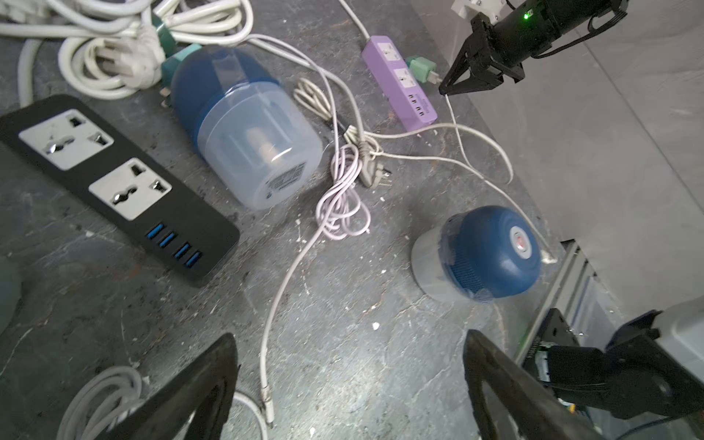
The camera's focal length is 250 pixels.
For the purple power strip at pixel [407, 96], the stationary target, which direction must the black power strip at pixel [91, 145] be moved horizontally in the image?
Answer: Right
At a 10 cm opening, is the purple power strip at pixel [407, 96] too wide for the gripper fingers? Write 1 for yes and 0 for no.
Answer: 0
Which is true of the purple power strip at pixel [407, 96] compared with the black power strip at pixel [91, 145]: it is farther from the camera, or it is closer to the camera?
Answer: Farther
